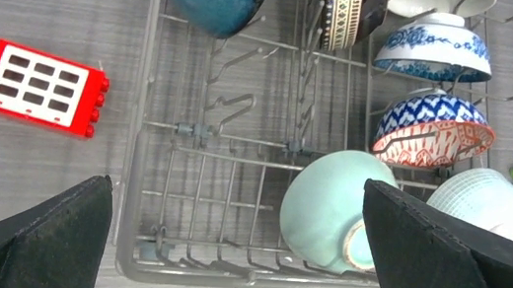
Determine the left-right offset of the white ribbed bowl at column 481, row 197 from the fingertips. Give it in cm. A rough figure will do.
23 right
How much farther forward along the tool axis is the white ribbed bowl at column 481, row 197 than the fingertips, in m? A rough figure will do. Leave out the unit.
0.13
